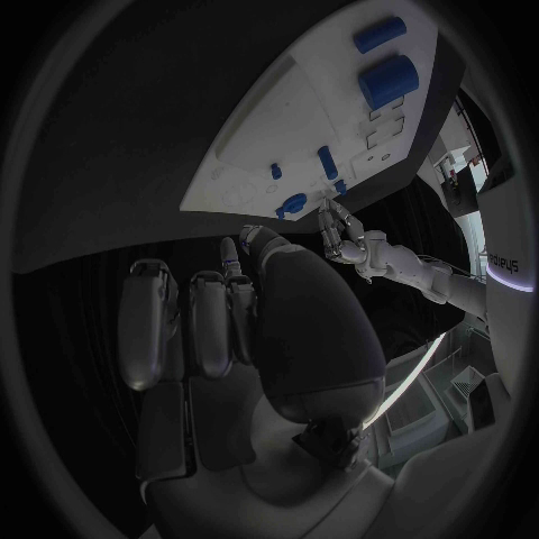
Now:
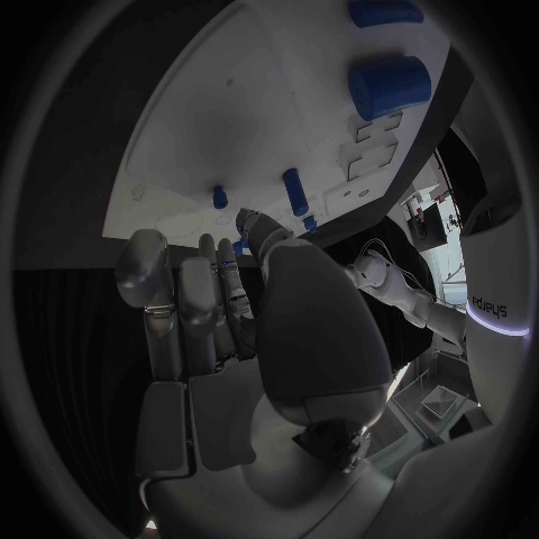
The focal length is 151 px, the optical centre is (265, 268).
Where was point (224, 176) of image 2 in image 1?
[278, 157]
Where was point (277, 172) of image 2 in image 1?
[314, 150]
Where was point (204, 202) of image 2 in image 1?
[264, 176]
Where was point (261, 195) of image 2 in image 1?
[302, 167]
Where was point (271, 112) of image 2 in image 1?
[309, 115]
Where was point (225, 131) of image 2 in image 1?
[282, 130]
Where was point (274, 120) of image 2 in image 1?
[311, 119]
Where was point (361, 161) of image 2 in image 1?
[376, 133]
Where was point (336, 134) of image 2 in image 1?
[354, 116]
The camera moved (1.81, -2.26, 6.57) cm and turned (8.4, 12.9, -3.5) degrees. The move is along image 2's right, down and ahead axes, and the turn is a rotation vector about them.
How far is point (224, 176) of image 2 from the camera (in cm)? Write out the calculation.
Same point in image 1: (278, 157)
Lens distortion: too large to triangulate
Estimated depth ≈ 11.6 cm
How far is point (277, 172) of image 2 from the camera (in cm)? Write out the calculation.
Same point in image 1: (314, 150)
Lens distortion: too large to triangulate
Estimated depth ≈ 13.4 cm
